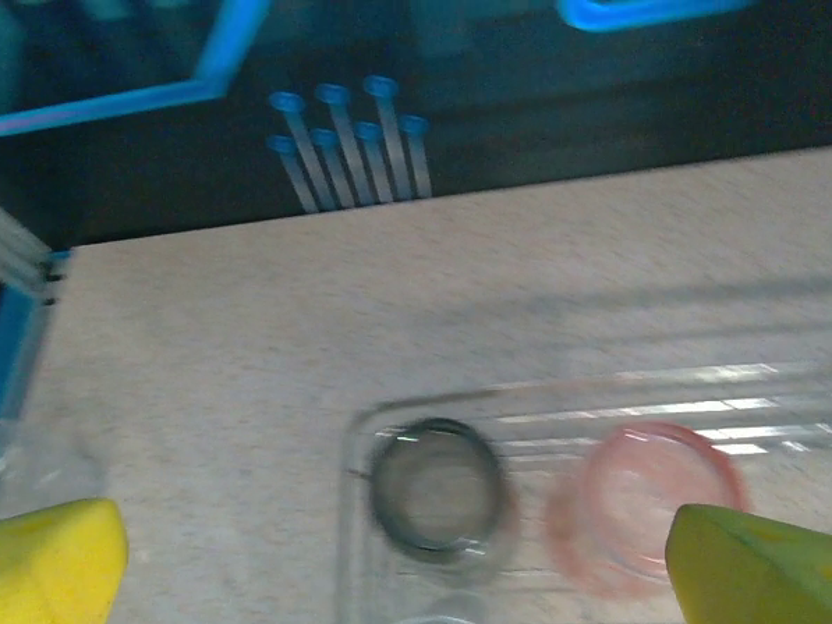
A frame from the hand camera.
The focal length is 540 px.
Query: Are my fingertips within 28 centimeters of the dish rack at (763, 414)?
Result: No.
